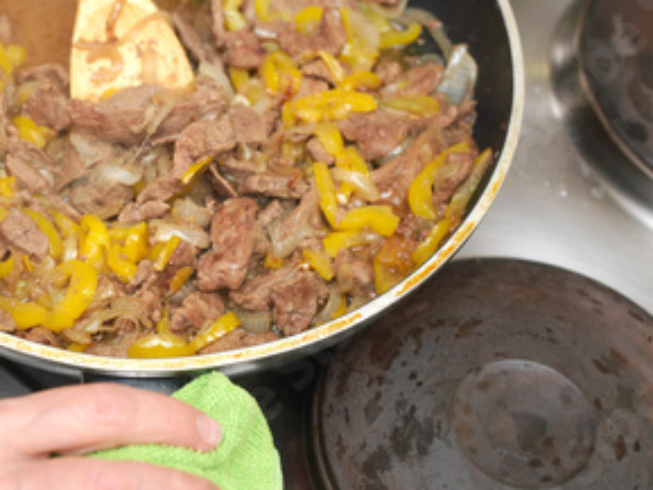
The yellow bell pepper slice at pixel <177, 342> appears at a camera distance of 0.50 meters.
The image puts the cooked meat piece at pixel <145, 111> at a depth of 0.55 meters.
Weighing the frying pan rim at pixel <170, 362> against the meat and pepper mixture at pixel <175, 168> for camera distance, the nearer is the frying pan rim.
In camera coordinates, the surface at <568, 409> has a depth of 0.47 meters.
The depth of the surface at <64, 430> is 0.41 meters.
